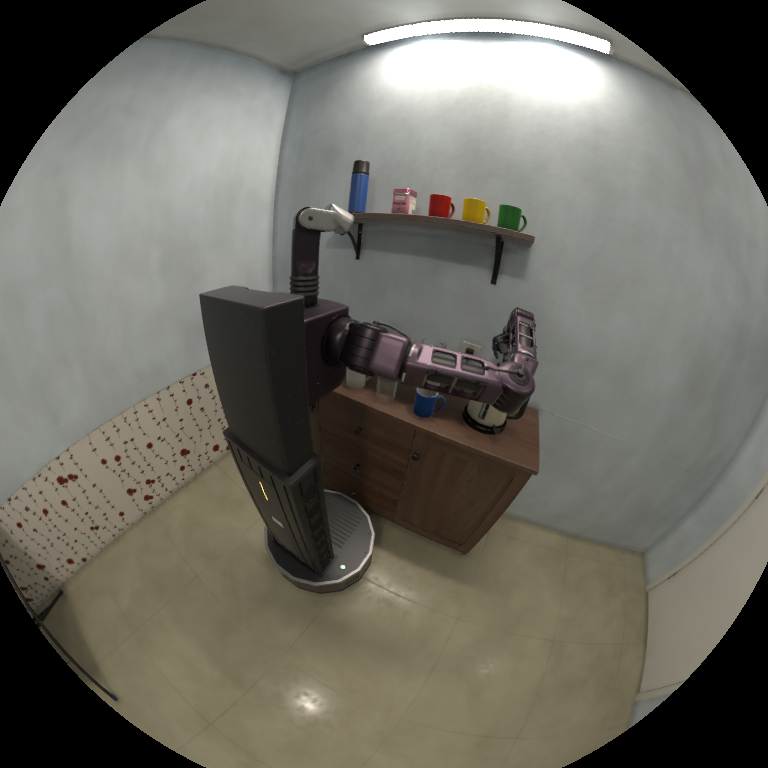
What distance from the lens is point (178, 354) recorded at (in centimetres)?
107.5

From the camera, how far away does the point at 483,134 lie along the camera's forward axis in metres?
0.623

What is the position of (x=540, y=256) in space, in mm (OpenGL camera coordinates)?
(610, 497, -777)

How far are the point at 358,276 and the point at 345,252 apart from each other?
0.150 m

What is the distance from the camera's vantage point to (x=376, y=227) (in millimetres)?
1045

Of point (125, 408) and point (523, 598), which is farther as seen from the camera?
point (523, 598)

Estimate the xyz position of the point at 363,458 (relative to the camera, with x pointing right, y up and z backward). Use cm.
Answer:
(-9.4, -34.1, -113.2)

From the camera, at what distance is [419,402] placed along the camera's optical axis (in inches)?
35.14

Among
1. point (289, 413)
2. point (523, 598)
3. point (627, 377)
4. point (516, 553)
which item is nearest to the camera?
point (289, 413)

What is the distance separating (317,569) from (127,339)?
1355 mm

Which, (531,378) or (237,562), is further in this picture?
(237,562)

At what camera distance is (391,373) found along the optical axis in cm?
47.3

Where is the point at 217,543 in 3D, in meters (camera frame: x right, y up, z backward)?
(-0.927, -0.888, -1.011)

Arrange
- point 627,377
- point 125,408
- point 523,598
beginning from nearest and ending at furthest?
point 627,377
point 125,408
point 523,598

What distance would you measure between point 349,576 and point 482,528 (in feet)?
2.031

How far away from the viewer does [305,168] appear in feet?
3.397

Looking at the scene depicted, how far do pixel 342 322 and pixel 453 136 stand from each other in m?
1.003

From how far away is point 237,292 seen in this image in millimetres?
390

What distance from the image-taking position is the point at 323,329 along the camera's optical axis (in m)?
0.491

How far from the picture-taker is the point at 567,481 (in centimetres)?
108.6

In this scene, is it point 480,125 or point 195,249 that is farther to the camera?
point 195,249

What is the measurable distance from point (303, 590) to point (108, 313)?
5.272ft

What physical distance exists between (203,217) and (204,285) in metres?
0.383
